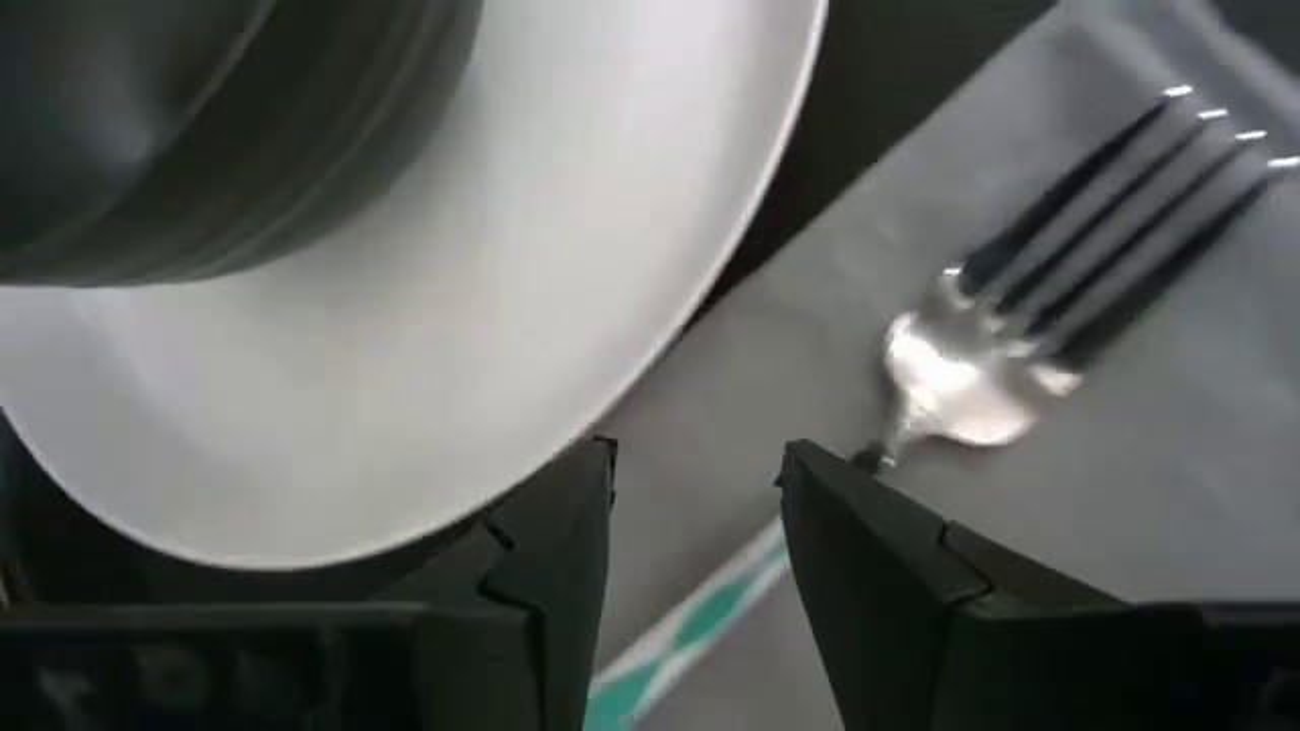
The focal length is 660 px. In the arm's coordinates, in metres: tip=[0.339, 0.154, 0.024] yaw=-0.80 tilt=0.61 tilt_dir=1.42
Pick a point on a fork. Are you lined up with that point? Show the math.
Fork: at (1055, 285)
Spot straight below the gripper: (754, 469)
Gap right in the image ≈ 0.056 m
Gap up in the image ≈ 0.033 m
Image right, in the arm's axes = (cos(yaw), sin(yaw)) = (cos(-0.80), sin(-0.80)) = (0.697, -0.717)
Image up, in the arm's axes = (-sin(yaw), cos(yaw)) = (0.717, 0.697)
Move = gap right · image right + gap up · image up = 0.056 · (0.697, -0.717) + 0.033 · (0.717, 0.697) = (0.063, -0.017) m
Target = tip + move = (0.339, 0.154) + (0.063, -0.017) = (0.402, 0.137) m
Length of the move = √(0.063² + (-0.017)²) = 0.065 m
Lined up (within 0.02 m)? 0.065 ≥ 0.02, so no
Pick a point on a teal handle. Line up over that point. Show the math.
Teal handle: at (701, 597)
Spot straight below the gripper: (754, 469)
Gap right in the image ≈ -0.010 m
Gap up in the image ≈ -0.026 m
Image right, in the arm's axes = (cos(yaw), sin(yaw)) = (cos(-0.80), sin(-0.80)) = (0.697, -0.717)
Image up, in the arm's axes = (-sin(yaw), cos(yaw)) = (0.717, 0.697)
Move = gap right · image right + gap up · image up = -0.010 · (0.697, -0.717) + (-0.026) · (0.717, 0.697) = (-0.026, -0.011) m
Target = tip + move = (0.339, 0.154) + (-0.026, -0.011) = (0.313, 0.143) m
Length of the move = √((-0.026)² + (-0.011)²) = 0.028 m
Lined up before moving (within 0.02 m)? 0.028 ≥ 0.02, so no
